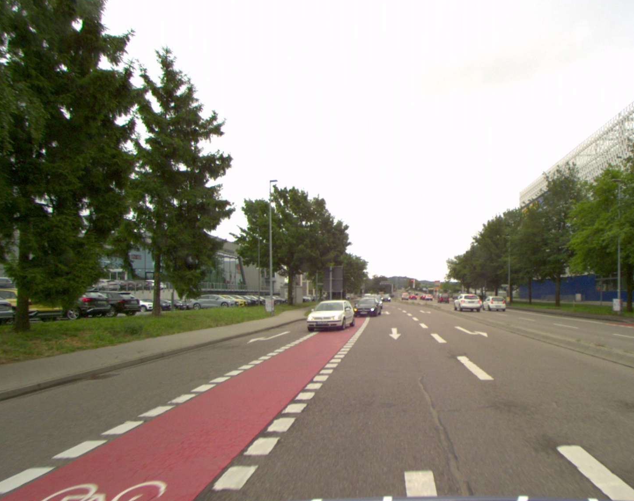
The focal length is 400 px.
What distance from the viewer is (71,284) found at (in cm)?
1308

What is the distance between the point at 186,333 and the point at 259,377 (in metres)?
10.7

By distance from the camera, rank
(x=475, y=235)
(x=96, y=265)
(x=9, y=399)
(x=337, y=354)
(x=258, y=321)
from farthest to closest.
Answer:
(x=475, y=235) → (x=258, y=321) → (x=96, y=265) → (x=337, y=354) → (x=9, y=399)

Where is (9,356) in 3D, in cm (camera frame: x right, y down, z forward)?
(-738, 271, 1119)

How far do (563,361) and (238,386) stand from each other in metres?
7.28

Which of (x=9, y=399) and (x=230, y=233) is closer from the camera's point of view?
(x=9, y=399)

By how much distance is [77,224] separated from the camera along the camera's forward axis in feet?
43.8

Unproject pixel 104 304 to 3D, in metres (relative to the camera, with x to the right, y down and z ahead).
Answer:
(-10.03, 2.77, 21.58)

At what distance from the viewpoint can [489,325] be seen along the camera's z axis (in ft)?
60.0

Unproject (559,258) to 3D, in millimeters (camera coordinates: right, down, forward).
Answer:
(27562, 729, 41349)

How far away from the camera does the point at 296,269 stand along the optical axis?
156 ft

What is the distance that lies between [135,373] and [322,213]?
37.3 m

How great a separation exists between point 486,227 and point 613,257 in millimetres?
39043

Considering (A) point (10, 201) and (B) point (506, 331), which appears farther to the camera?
(B) point (506, 331)

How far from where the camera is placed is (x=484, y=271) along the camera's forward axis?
67.2 metres

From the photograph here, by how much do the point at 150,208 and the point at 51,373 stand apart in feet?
45.4

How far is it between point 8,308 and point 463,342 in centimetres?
1637

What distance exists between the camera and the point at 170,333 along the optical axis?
56.7 feet

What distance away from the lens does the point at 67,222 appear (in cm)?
1255

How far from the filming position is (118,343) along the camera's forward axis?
47.9ft

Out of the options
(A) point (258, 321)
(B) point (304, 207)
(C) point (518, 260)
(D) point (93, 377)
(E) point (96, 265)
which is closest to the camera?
(D) point (93, 377)

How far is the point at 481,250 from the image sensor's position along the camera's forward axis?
228ft

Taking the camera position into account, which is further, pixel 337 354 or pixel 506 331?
pixel 506 331
